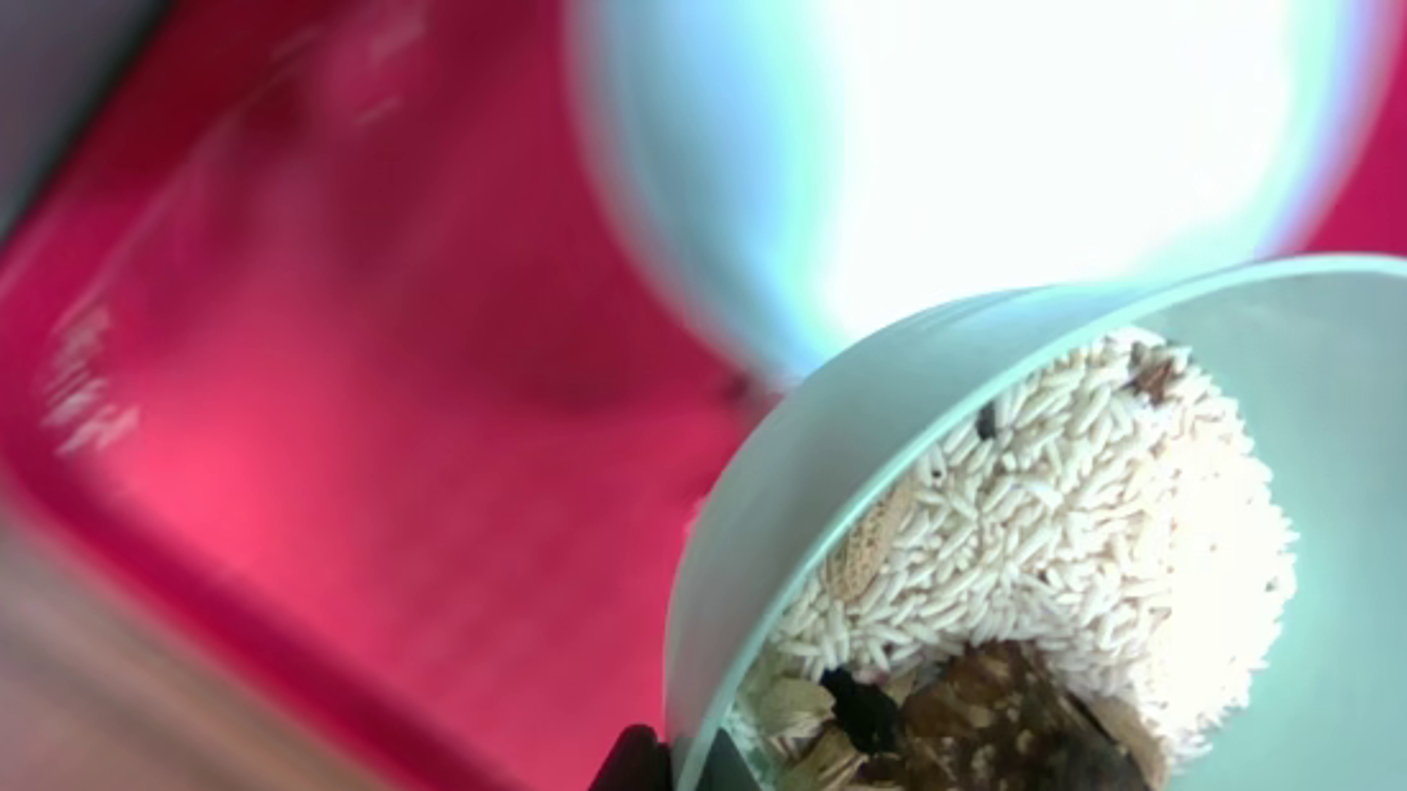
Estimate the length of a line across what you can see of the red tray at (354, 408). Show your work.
Real span ≈ 16.6 cm
Edges: (213, 652), (575, 140)
Apparent span = sqrt((575 - 213)^2 + (652 - 140)^2) = 627 px
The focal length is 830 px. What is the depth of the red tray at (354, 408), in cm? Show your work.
Distance = focal length * real span / apparent span = 830 * 16.6 / 627 = 22.0 cm
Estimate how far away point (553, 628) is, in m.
0.24
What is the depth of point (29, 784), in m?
0.24
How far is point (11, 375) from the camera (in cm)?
20.7
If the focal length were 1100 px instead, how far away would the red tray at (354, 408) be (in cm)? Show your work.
Distance = focal length * real span / apparent span = 1100 * 16.6 / 627 = 29.1 cm
